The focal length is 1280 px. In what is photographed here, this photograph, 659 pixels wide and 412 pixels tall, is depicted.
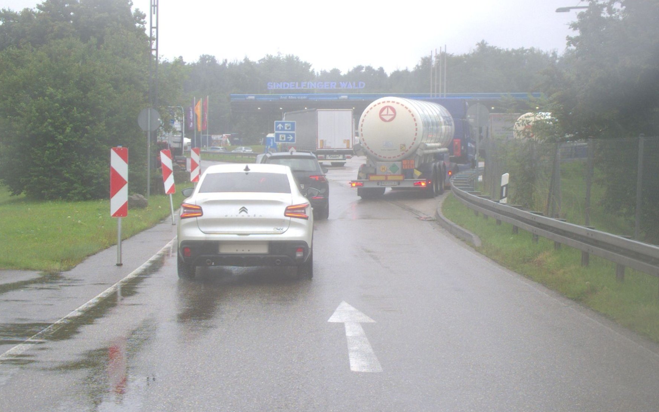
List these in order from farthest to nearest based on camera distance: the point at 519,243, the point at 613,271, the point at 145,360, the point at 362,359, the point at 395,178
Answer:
the point at 395,178
the point at 519,243
the point at 145,360
the point at 613,271
the point at 362,359

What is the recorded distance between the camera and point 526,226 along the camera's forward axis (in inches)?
918

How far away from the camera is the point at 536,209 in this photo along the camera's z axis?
24054mm

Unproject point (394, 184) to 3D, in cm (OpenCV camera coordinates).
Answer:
(206, -68, 4053)

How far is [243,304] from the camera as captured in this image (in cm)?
1543

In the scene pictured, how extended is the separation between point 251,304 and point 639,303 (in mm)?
4575

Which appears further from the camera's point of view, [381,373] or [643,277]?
[643,277]

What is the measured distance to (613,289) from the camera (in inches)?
579

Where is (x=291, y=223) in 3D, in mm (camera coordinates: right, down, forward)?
(-468, 217, 15633)

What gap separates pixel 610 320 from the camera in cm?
1342

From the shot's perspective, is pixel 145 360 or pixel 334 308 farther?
pixel 145 360

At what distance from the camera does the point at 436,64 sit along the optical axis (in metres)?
40.3

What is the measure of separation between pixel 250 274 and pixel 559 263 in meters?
5.30

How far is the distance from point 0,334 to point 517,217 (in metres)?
16.0

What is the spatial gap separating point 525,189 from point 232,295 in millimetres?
10760

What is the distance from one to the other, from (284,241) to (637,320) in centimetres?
456

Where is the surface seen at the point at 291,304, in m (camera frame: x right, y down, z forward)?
(-0.46, 1.18, 15.52)

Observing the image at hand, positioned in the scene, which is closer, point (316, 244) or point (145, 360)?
point (316, 244)

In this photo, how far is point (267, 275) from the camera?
15626 millimetres

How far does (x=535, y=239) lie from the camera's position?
75.3 ft

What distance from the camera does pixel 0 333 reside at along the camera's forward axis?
839 centimetres

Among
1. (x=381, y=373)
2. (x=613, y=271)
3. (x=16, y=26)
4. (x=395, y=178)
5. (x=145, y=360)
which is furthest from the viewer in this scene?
(x=16, y=26)

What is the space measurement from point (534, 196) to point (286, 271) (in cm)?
984
